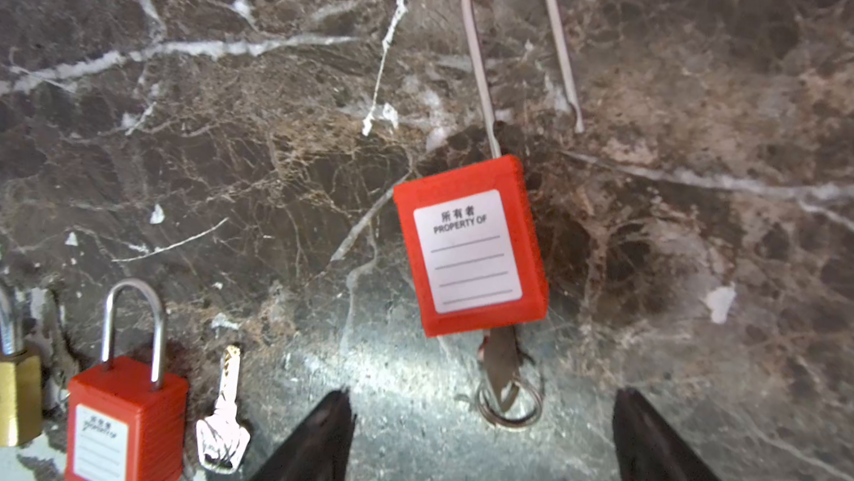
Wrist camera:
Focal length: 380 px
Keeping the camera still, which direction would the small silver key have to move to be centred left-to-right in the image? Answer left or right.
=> right
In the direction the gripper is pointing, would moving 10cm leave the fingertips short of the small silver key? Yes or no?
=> No.
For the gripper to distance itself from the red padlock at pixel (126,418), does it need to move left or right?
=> right
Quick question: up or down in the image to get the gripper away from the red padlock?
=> up
